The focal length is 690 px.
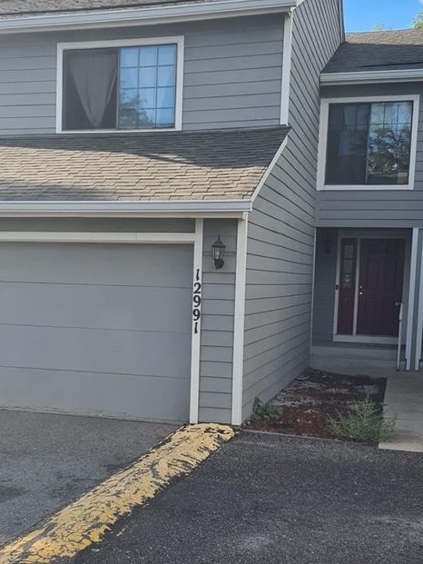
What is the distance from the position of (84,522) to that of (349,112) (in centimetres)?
976

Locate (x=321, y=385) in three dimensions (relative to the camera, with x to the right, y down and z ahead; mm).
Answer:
(1716, 1637, 10916)

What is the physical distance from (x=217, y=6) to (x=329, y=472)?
6.23m

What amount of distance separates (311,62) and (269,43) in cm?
211

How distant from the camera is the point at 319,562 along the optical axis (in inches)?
162

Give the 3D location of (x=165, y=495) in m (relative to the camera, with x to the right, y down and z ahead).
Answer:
(-0.36, 1.67, 5.26)

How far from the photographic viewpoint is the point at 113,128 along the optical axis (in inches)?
401

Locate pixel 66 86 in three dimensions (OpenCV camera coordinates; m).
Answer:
(-2.14, -2.85, 10.33)

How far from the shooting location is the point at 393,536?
4.60 m

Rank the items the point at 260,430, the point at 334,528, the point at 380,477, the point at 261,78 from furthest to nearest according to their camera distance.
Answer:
the point at 261,78
the point at 260,430
the point at 380,477
the point at 334,528

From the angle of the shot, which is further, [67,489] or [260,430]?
[260,430]

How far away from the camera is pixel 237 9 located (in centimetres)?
926

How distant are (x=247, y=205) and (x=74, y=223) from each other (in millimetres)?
2169

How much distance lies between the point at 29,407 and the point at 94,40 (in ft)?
17.6

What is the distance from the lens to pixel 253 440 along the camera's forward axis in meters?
7.14

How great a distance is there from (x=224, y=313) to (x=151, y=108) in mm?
3840

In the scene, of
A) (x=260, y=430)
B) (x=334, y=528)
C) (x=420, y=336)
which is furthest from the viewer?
(x=420, y=336)

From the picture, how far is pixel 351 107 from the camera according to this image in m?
12.6

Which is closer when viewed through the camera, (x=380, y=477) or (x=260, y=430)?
(x=380, y=477)

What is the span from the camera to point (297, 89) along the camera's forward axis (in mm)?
10232

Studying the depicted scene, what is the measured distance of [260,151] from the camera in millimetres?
8651

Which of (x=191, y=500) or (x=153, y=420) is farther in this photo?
(x=153, y=420)

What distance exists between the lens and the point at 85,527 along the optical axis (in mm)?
4491
